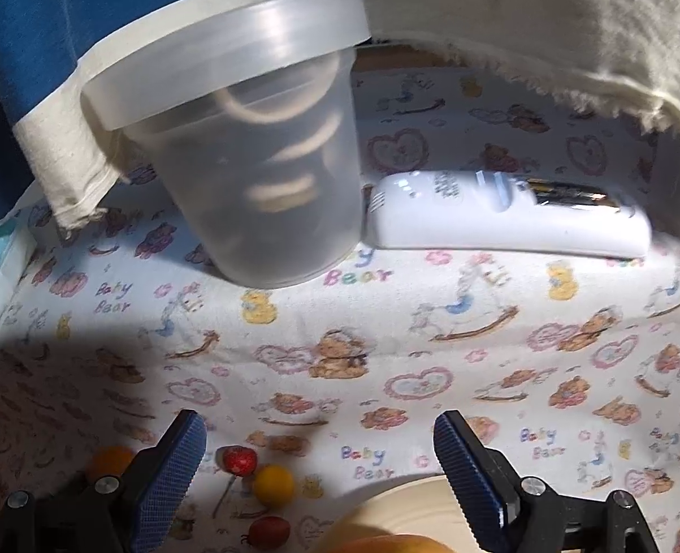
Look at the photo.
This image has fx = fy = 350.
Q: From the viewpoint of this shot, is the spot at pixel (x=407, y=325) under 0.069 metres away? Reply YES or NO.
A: NO.
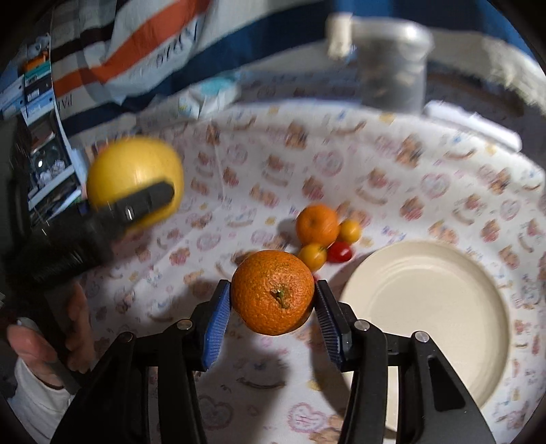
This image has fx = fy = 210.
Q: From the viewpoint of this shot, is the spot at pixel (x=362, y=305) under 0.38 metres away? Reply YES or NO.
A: YES.
